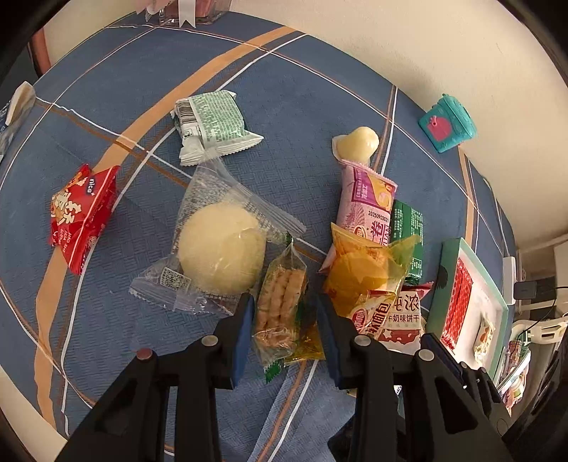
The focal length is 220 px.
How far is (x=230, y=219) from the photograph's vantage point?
0.12 meters

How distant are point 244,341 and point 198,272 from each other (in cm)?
4.6

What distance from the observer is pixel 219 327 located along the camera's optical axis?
87 mm

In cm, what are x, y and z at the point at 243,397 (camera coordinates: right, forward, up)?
(-3.0, 13.4, -11.6)

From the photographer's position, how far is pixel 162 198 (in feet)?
0.48

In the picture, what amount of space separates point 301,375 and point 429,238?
20.9cm

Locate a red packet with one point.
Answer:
[81,216]

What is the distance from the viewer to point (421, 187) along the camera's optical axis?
0.769 feet

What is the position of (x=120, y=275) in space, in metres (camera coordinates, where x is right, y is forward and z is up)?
(-0.118, 0.126, -0.023)

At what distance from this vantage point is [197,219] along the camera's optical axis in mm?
114

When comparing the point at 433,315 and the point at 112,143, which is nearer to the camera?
the point at 112,143

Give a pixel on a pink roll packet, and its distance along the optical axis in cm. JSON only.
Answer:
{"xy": [365, 202], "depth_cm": 16.0}

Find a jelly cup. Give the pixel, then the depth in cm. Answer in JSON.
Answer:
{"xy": [358, 142], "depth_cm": 18.1}

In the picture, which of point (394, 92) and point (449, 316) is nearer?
point (449, 316)

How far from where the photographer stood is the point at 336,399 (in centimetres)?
15.3

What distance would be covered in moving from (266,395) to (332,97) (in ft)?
1.04

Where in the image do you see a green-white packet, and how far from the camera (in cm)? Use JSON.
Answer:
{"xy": [213, 124], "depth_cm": 14.2}

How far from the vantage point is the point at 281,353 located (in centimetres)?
11.5

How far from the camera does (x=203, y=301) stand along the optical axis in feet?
0.39

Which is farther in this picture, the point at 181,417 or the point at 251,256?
the point at 251,256
